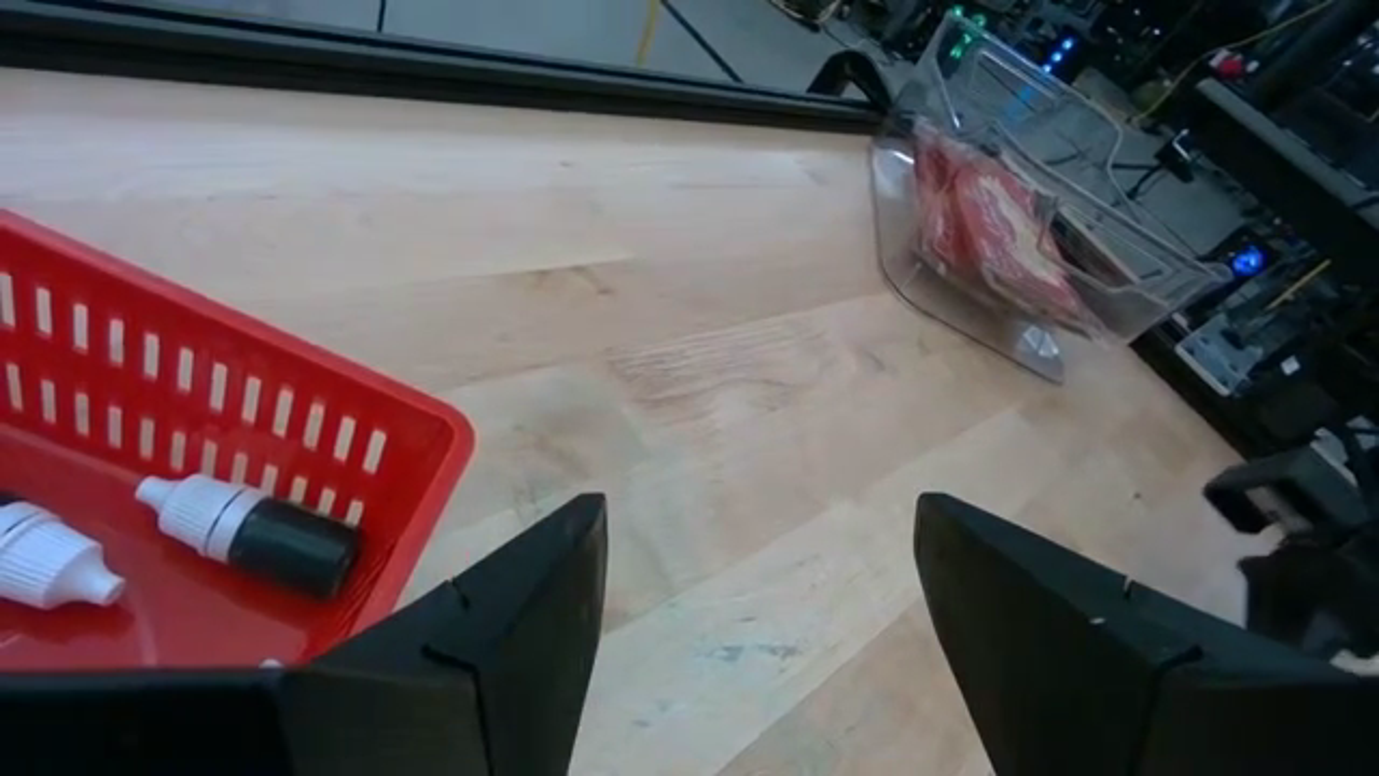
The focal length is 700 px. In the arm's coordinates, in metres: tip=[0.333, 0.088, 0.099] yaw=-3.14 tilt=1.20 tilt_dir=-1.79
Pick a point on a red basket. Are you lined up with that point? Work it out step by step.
Red basket: at (324, 466)
Where the gripper would land if it went straight down: (528, 734)
Offset right in the picture ≈ -0.067 m
Offset up in the picture ≈ 0.038 m
Picture right, in the arm's axes = (cos(yaw), sin(yaw)) = (cos(-3.14), sin(-3.14)) = (-1.000, -0.002)
Picture up, in the arm's axes = (-sin(yaw), cos(yaw)) = (0.002, -1.000)
Move = offset right × picture right + offset up × picture up = -0.067 × (-1.000, -0.002) + 0.038 × (0.002, -1.000) = (0.067, -0.038) m
Target = tip + move = (0.333, 0.088) + (0.067, -0.038) = (0.400, 0.050) m
Distance to move = √(0.067² + (-0.038)²) = 0.077 m
Lined up (within 0.02 m)? 0.077 ≥ 0.02, so no
